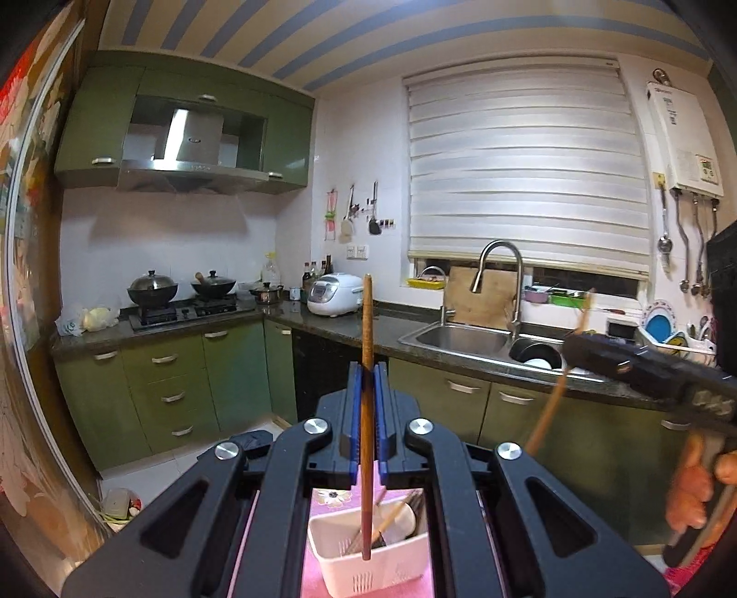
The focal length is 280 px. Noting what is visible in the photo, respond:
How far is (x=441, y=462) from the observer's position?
63 millimetres

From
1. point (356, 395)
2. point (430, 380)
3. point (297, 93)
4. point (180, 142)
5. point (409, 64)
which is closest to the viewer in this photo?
point (356, 395)

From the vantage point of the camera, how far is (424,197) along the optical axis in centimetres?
156.8

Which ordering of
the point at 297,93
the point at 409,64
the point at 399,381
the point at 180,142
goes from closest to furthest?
the point at 399,381, the point at 180,142, the point at 409,64, the point at 297,93

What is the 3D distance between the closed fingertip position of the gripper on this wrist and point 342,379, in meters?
1.16

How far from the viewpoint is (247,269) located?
2.05m

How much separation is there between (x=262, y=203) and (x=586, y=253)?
224.0 cm

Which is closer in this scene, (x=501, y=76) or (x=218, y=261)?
(x=501, y=76)

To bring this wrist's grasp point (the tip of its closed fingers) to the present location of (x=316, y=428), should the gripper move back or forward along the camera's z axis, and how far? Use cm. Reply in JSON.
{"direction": "back", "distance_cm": 5.3}

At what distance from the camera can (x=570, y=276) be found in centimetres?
113.3

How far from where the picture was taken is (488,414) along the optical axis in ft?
2.72

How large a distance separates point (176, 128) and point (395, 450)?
1.90 meters

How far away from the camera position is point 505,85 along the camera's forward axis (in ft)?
3.62

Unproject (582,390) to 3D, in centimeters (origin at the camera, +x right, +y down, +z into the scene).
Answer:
(63.0, 25.7, 62.0)

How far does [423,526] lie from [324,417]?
286 millimetres

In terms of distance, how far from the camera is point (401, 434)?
78 mm

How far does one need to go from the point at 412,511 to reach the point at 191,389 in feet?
4.69

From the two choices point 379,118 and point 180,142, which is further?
point 379,118

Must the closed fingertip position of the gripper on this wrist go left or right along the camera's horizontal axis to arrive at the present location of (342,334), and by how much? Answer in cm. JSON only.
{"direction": "left", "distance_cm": 9.9}

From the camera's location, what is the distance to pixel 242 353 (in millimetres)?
1512

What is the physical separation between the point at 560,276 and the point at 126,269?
2471 millimetres

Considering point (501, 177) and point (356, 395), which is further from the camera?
point (501, 177)

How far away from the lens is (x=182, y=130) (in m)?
1.19

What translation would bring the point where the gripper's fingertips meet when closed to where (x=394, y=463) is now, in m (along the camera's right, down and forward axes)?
(0.008, 0.009, -0.063)

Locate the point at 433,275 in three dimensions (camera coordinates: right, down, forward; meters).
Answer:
(0.387, -0.154, 1.603)

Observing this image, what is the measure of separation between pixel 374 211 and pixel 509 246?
90.6cm

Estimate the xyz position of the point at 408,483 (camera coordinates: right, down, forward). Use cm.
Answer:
(1.2, 5.0, 6.6)
